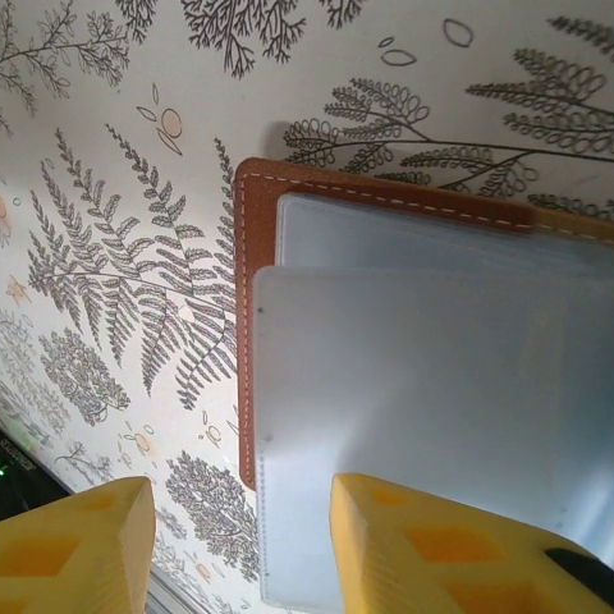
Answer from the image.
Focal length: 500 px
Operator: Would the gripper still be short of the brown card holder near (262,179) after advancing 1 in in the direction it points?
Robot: yep
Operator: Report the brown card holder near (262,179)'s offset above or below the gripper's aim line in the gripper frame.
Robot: up by 2.0 in
